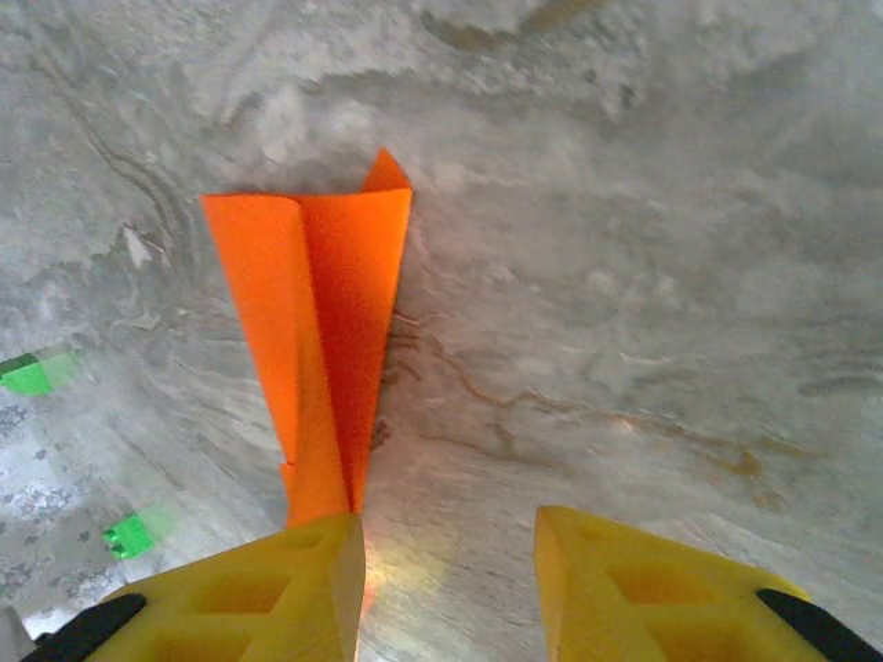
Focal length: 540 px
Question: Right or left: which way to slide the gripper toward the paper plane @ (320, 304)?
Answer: left

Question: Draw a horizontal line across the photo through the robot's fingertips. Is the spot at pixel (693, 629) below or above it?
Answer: below

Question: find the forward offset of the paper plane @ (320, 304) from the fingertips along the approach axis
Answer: 0.061 meters

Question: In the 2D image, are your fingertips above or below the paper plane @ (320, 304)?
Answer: below

